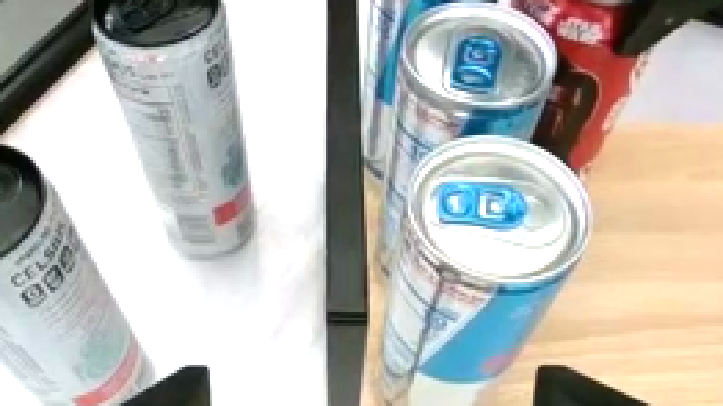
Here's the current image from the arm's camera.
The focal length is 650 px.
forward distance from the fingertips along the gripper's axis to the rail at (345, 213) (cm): 7.9
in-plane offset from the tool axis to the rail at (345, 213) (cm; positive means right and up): (0.0, 1.1)
